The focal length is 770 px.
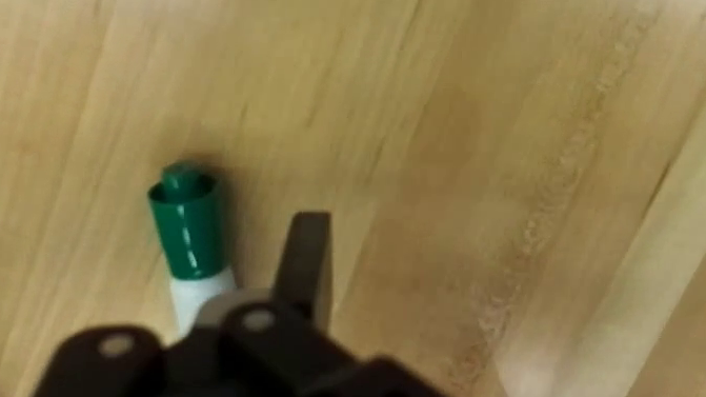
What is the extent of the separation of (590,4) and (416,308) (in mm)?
101

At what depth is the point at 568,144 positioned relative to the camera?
0.718 feet

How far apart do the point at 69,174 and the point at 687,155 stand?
175 mm

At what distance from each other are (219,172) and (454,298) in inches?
3.15

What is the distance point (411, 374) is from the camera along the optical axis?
0.096 metres

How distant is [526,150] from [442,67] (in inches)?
1.40

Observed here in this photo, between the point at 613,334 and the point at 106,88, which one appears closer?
the point at 106,88

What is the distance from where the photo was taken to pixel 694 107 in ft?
0.718

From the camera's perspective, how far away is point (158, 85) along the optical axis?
0.200 metres

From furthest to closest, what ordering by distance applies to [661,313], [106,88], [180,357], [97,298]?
[661,313]
[97,298]
[106,88]
[180,357]

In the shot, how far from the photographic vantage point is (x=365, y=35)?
0.201 metres

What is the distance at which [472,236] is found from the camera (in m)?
0.227

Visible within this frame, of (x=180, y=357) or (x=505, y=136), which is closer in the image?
(x=180, y=357)

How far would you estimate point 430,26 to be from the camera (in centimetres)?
20.2

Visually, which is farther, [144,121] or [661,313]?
[661,313]

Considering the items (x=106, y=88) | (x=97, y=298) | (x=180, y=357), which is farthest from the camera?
(x=97, y=298)

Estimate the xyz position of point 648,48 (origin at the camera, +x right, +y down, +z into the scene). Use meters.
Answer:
(0.083, -0.042, 0.211)

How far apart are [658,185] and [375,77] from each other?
0.306ft

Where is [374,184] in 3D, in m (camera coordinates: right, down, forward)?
(0.006, -0.004, 0.217)

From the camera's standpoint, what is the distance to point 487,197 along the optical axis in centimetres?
22.2

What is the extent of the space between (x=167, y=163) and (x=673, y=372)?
17.8 centimetres

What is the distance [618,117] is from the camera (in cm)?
21.7

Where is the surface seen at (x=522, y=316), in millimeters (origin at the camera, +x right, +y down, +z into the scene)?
(53, 37, 240)
